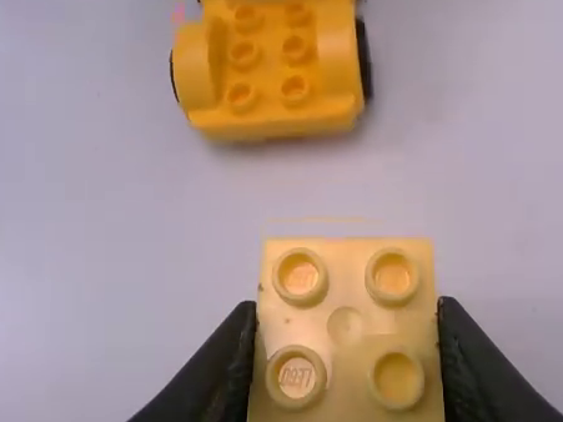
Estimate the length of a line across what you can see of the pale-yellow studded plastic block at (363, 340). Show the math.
Actual size ≈ 3.1 cm
Opposite edges: (256, 340), (437, 340)
Size in the image = 437 - 256 = 181 px
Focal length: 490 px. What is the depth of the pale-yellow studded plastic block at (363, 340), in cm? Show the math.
Distance from the camera = focal length * actual size / size in the image = 490 * 3.1 / 181 = 8.4 cm
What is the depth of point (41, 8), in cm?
20.8
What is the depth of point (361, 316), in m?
0.086
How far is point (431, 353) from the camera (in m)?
0.083
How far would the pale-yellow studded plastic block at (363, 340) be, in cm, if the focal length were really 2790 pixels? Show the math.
Distance from the camera = focal length * actual size / size in the image = 2790 * 3.1 / 181 = 47.8 cm
